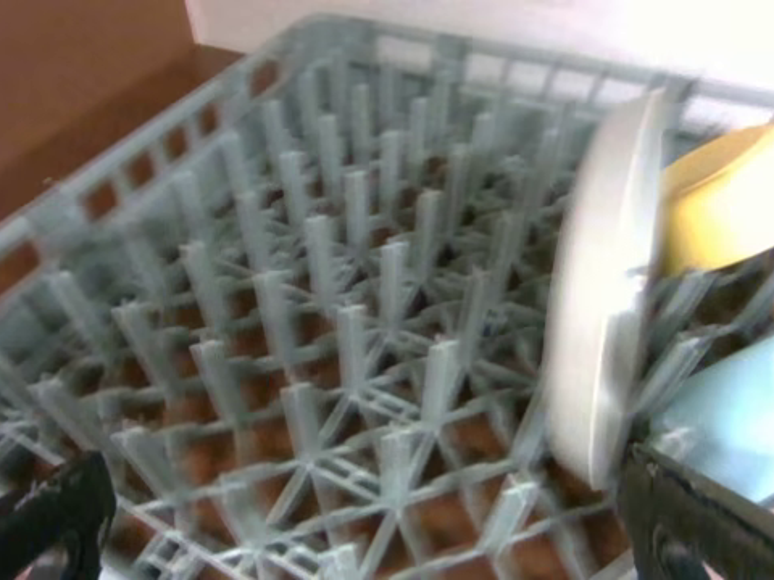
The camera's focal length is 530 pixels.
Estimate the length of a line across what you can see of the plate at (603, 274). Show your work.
True size ~ 15.7 cm
Edge pixels: (569, 467), (634, 101)
Size in the image = sqrt((634 - 569)**2 + (467 - 101)**2) = 372 px
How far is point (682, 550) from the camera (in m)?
0.08
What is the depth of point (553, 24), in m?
0.51
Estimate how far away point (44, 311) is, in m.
0.36
